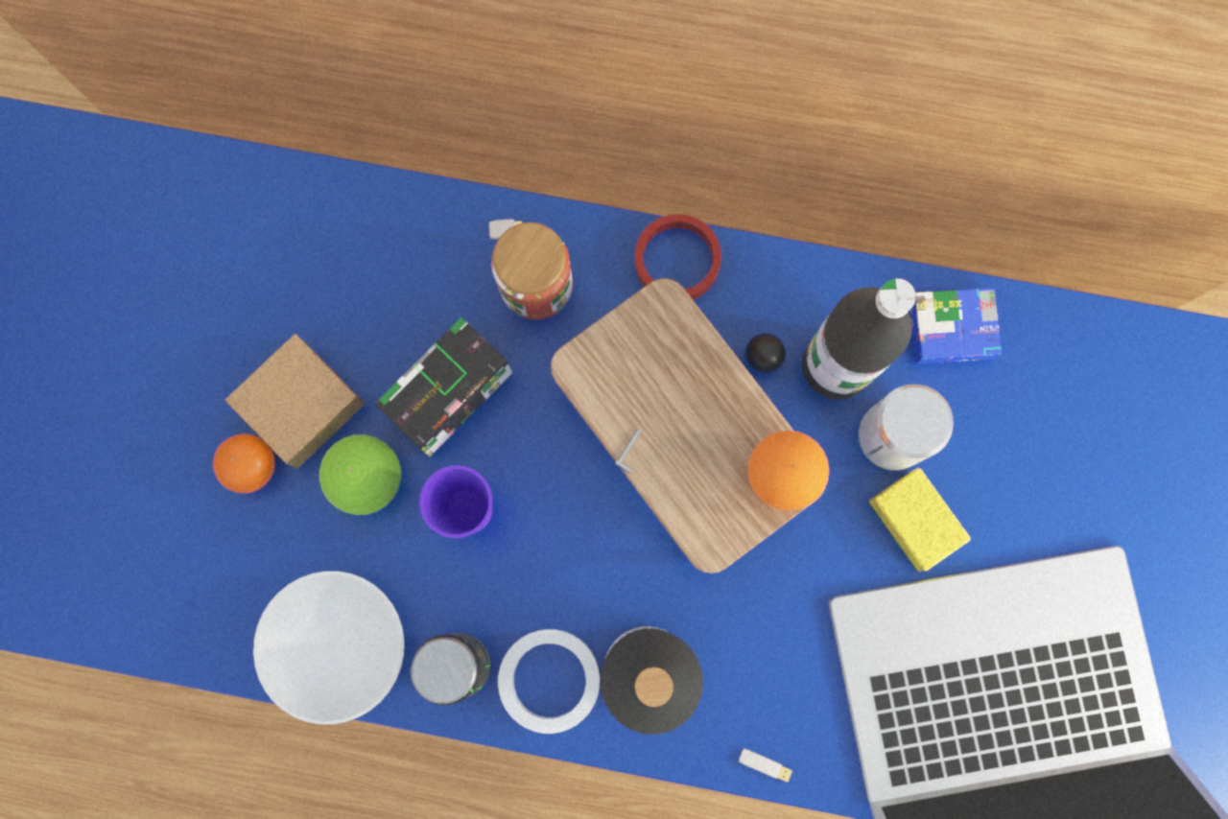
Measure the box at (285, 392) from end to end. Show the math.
Physical span ~ 10.2 cm
Edge pixels: (260, 366), (329, 437)
Apparent span = sqrt((329 - 260)**2 + (437 - 366)**2) = 99 px
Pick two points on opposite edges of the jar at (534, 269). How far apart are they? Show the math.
Physical span ~ 7.5 cm
Edge pixels: (497, 282), (568, 259)
Apparent span = sqrt((568 - 497)**2 + (282 - 259)**2) = 75 px
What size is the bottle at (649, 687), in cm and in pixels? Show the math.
Physical span ~ 8.7 cm
Edge pixels: (635, 731), (668, 632)
Apparent span = sqrt((668 - 635)**2 + (731 - 632)**2) = 104 px
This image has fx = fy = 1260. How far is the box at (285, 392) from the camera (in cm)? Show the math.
Depth = focal length * physical span / apparent span = 1260 * 10.2 / 99 = 129.8 cm
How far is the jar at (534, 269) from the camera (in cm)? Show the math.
Depth = focal length * physical span / apparent span = 1260 * 7.5 / 75 = 126.0 cm
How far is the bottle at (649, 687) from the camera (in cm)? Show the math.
Depth = focal length * physical span / apparent span = 1260 * 8.7 / 104 = 105.4 cm
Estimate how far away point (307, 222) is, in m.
1.382
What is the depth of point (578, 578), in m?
1.319
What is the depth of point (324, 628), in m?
1.308
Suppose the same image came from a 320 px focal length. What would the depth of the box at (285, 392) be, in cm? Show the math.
Depth = focal length * physical span / apparent span = 320 * 10.2 / 99 = 33.0 cm
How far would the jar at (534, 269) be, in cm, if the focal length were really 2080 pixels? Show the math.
Depth = focal length * physical span / apparent span = 2080 * 7.5 / 75 = 208.0 cm
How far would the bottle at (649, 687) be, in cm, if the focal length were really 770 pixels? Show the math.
Depth = focal length * physical span / apparent span = 770 * 8.7 / 104 = 64.4 cm
